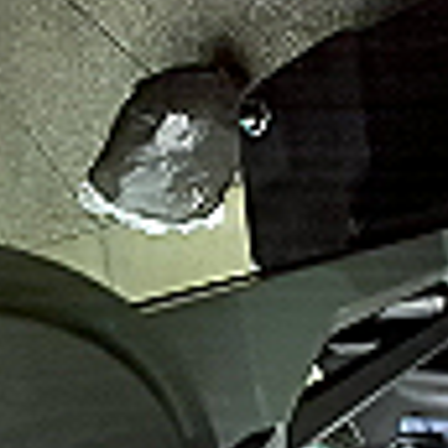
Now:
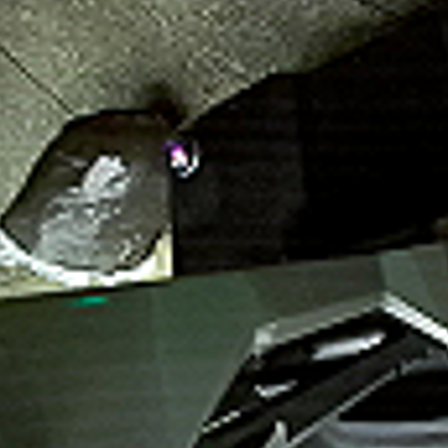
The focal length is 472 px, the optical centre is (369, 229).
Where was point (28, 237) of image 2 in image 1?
[113, 189]
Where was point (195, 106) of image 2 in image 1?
[257, 59]
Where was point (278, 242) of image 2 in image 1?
[345, 202]
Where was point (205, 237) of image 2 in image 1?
[275, 194]
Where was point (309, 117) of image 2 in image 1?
[373, 76]
